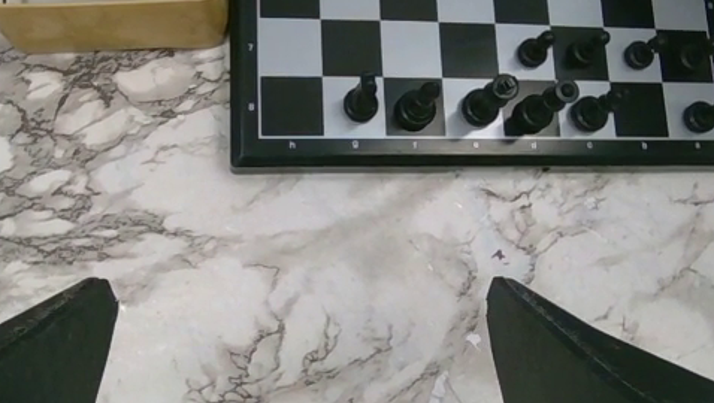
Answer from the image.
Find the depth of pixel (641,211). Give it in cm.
Relative to the camera, pixel (641,211) sits at a depth of 36.6 centimeters.
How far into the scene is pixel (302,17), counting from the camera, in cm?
The camera sees pixel (302,17) at a depth of 33.6 centimeters.
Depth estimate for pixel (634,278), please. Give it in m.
From the lens, pixel (634,278) is about 0.358 meters away.
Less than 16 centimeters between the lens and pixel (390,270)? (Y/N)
N
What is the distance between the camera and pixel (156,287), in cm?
Pixel (156,287) appears at a camera distance of 31.6 centimeters.
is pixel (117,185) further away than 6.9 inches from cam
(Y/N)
Y
